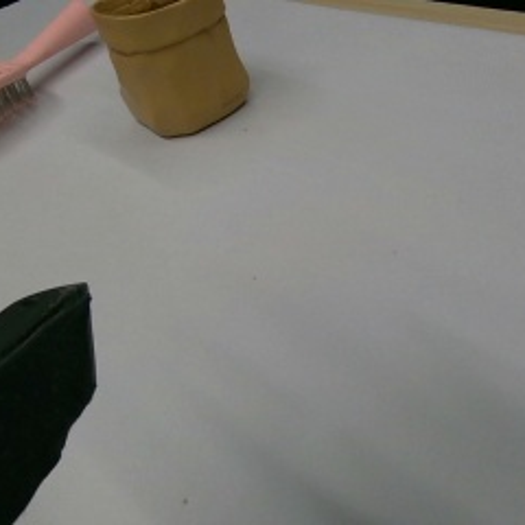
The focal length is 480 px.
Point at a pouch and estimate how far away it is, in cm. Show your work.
Location: (169, 62)
Edges: (117, 76), (232, 39)
Apparent size = sqrt((232 - 117)^2 + (76 - 39)^2) = 121 px
Actual size: about 7.4 cm
Depth = focal length * actual size / apparent size = 480 * 7.4 / 121 = 29.4 cm
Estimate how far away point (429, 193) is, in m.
0.238
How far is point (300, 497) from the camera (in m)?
0.151
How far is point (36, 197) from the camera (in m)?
0.288
